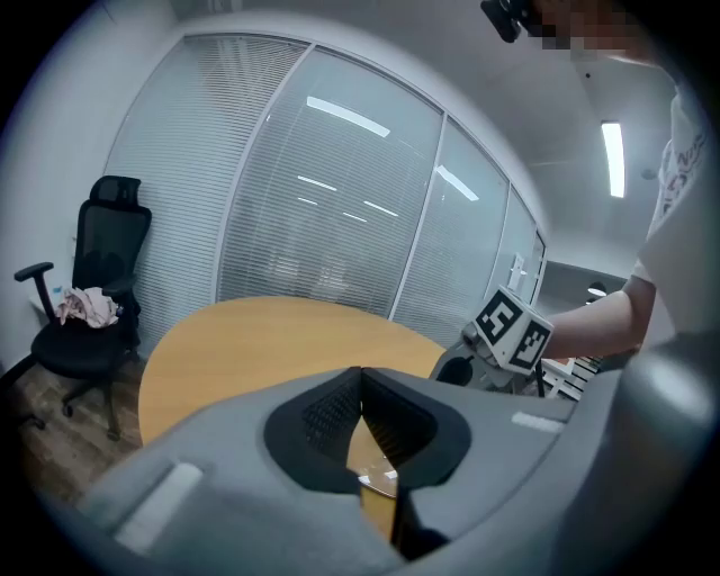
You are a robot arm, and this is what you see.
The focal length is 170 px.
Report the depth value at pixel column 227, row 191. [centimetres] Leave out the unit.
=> 67.1
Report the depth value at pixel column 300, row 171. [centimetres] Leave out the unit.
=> 78.1
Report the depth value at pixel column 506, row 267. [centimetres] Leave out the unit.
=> 164.3
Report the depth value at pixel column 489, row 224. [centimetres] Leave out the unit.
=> 136.3
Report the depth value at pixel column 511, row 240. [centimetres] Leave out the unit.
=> 157.8
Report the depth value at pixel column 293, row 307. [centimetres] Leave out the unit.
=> 72.0
